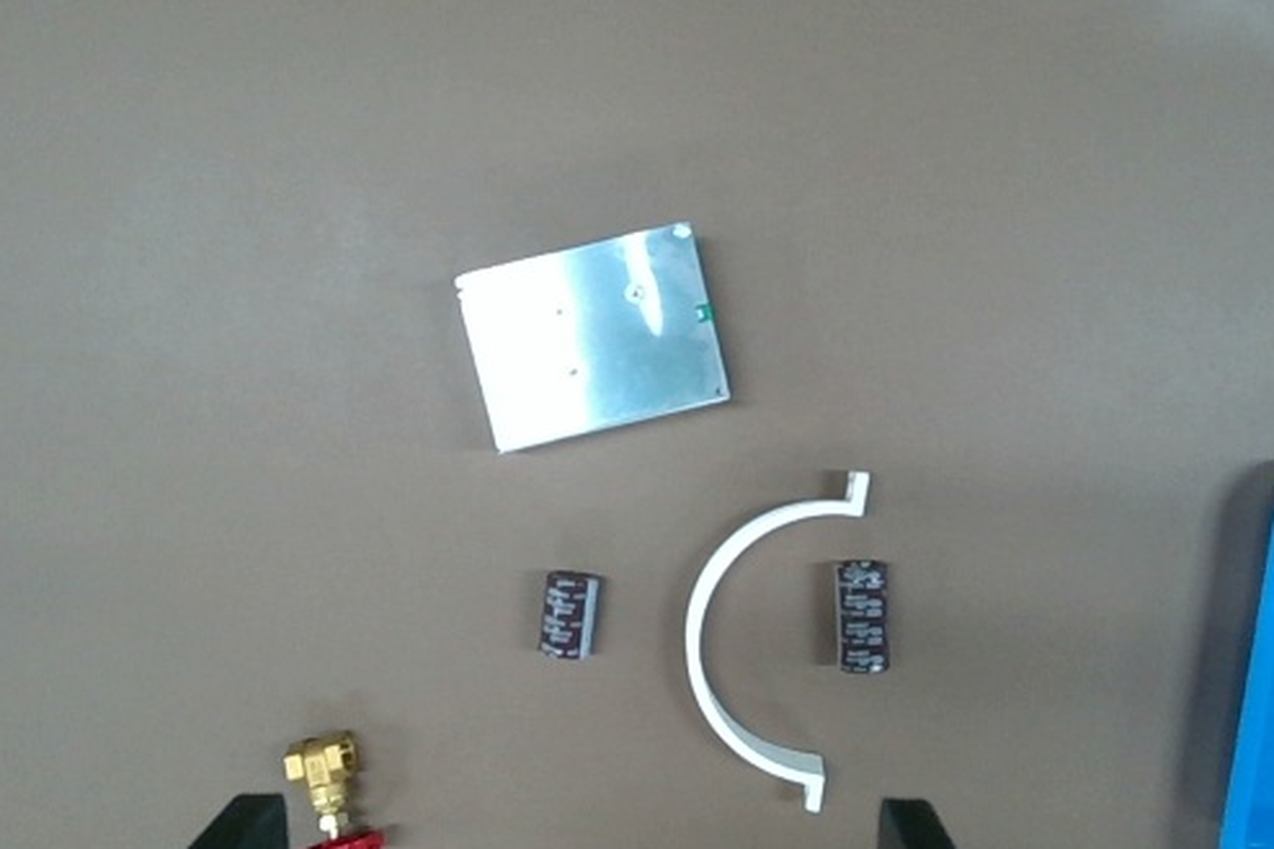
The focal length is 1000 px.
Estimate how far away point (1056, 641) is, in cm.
59.5
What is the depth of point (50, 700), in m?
0.598
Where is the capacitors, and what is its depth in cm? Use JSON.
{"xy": [566, 610], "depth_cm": 56.6}
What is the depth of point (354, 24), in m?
0.565
